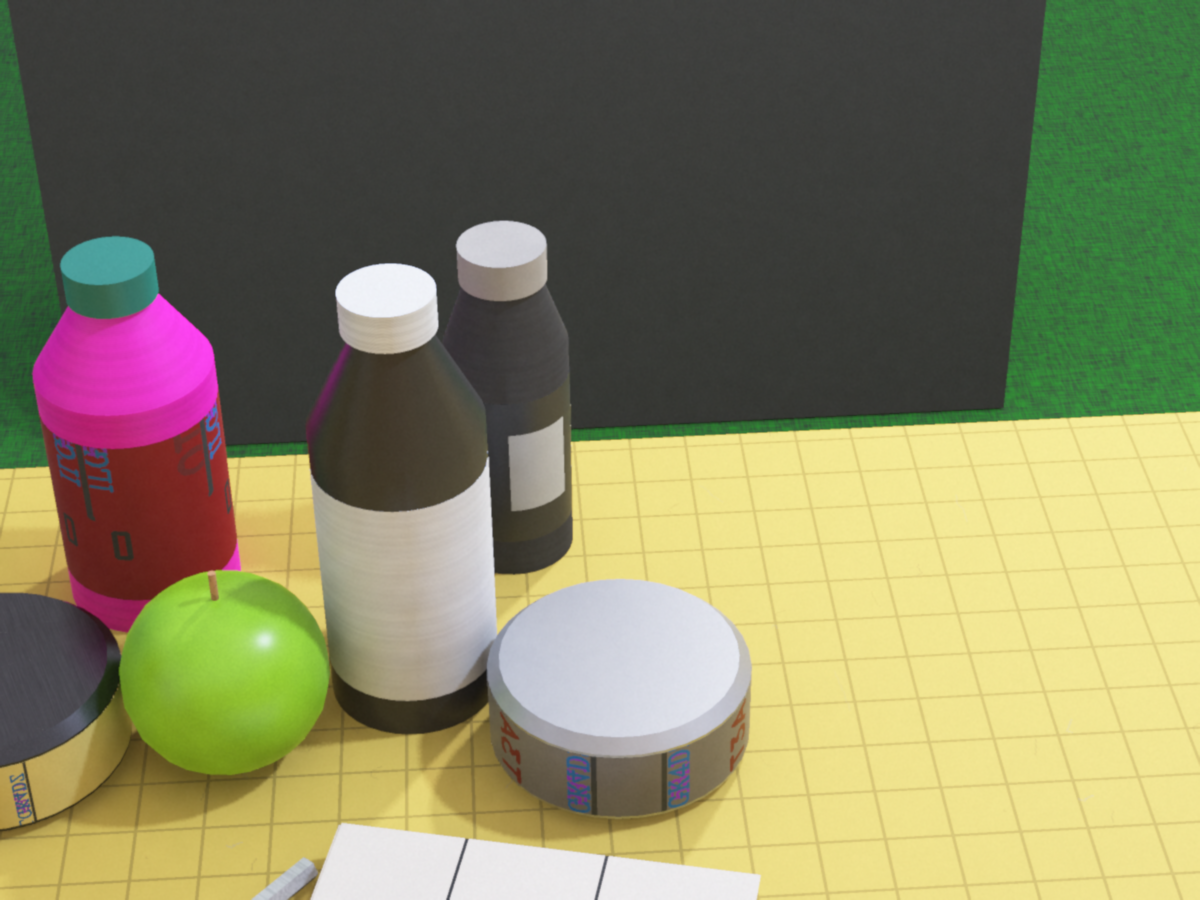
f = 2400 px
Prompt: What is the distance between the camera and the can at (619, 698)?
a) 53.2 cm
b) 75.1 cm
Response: b

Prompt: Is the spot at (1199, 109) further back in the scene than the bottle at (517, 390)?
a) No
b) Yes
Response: b

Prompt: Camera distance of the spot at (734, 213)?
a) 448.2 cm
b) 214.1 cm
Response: b

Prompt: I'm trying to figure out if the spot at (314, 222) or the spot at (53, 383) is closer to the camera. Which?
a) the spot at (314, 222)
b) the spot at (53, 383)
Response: b

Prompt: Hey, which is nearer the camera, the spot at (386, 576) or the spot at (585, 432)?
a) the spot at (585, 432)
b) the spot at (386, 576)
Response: b

